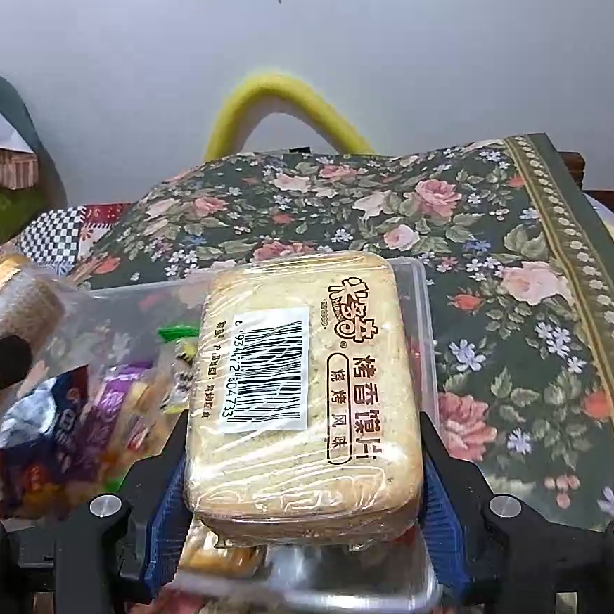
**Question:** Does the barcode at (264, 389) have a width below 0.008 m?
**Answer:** nope

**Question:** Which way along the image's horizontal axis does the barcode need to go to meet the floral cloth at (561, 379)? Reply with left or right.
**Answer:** right

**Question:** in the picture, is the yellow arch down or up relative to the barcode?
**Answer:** up

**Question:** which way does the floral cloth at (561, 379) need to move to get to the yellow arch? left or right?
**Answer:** left

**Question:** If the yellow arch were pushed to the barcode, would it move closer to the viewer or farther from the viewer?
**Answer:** closer

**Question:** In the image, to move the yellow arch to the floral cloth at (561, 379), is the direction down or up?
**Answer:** down

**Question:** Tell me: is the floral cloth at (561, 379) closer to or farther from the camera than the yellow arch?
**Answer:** closer

